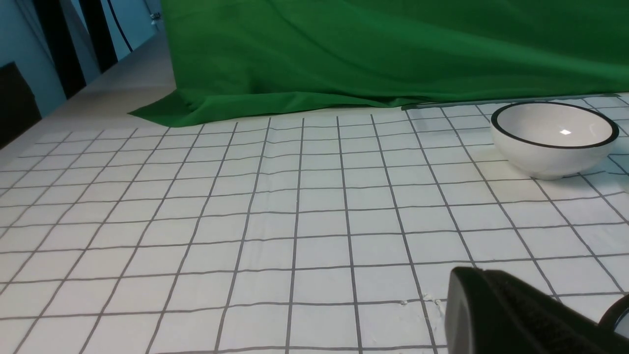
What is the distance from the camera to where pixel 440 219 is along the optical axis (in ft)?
1.314

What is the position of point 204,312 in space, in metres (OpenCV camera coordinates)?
(-0.081, 0.094, 0.322)

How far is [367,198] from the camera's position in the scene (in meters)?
0.436

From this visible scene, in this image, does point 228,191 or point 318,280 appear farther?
point 228,191

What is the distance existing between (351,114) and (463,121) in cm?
14.9

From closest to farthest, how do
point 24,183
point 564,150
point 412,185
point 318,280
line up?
point 318,280 → point 564,150 → point 412,185 → point 24,183

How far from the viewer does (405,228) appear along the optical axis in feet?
1.282

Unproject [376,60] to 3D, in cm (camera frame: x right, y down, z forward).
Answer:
(8.4, -16.8, 61.2)

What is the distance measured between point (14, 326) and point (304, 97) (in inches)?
17.03

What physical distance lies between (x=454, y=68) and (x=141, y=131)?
0.441 meters

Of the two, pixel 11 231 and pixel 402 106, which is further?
pixel 402 106

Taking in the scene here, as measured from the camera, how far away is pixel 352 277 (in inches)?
13.53

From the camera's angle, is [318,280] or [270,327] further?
[318,280]

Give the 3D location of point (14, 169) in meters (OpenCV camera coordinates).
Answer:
(-0.366, -0.015, 0.541)

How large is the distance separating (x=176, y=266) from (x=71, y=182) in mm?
221

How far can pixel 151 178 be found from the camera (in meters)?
0.499

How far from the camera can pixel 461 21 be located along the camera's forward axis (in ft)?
1.934

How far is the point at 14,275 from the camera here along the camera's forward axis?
37.1 cm

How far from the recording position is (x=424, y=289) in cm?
32.7

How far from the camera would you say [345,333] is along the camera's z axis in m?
0.298

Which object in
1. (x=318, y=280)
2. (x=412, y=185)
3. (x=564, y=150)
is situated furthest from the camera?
(x=412, y=185)

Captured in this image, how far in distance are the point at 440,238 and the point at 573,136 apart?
0.202 metres

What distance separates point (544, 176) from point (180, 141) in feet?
1.403
